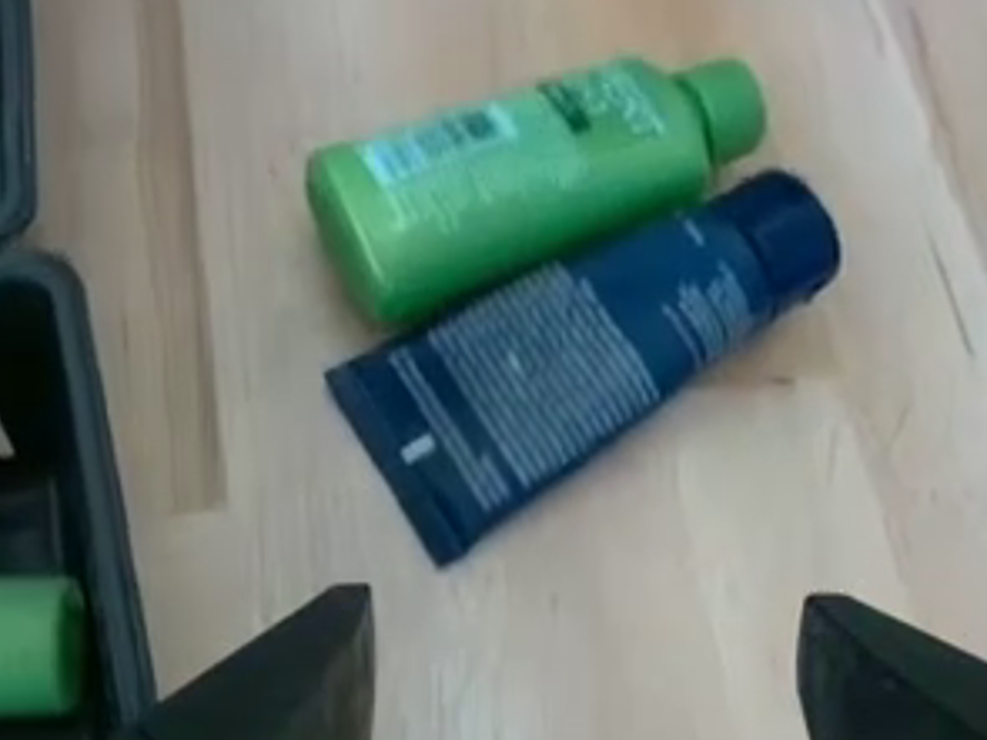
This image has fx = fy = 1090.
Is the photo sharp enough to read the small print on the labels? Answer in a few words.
No, it's too blurry.
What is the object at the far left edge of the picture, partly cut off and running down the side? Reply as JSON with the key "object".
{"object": "dark plastic bin"}
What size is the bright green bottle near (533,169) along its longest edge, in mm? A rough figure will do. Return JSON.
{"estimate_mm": 103}
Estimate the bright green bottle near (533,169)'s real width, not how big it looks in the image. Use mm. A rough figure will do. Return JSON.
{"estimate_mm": 35}
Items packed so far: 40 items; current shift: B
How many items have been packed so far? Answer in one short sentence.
So far, 40 items have been packed.
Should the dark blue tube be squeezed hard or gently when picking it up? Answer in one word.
Gently
